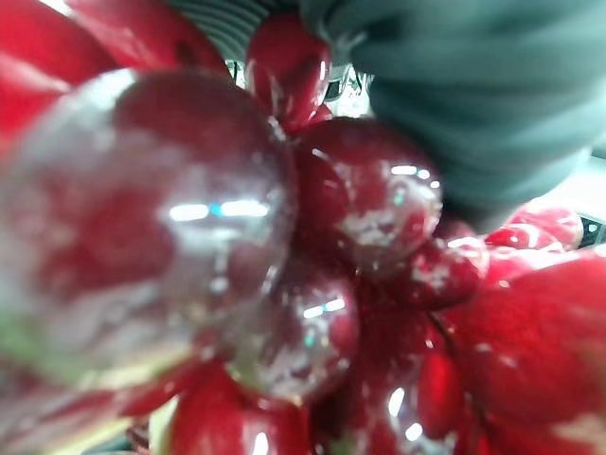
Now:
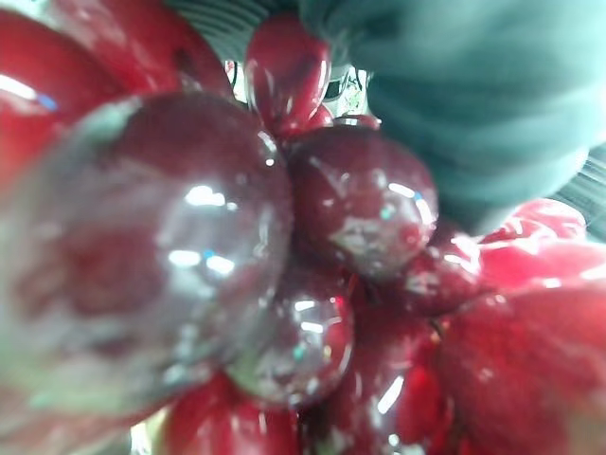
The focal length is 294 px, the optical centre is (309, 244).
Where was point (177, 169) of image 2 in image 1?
moved
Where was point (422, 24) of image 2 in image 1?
moved
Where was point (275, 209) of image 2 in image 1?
moved
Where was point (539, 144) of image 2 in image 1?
moved
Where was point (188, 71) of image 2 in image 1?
on the gripper
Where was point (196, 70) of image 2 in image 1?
on the gripper
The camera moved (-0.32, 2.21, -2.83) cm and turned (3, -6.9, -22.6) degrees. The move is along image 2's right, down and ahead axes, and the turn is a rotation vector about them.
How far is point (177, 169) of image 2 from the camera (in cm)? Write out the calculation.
In image 1: it moved, so can't triangulate
Estimated depth: about 4.0 cm
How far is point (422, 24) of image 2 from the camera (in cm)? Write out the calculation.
In image 1: it moved, so can't triangulate
Estimated depth: about 4.6 cm
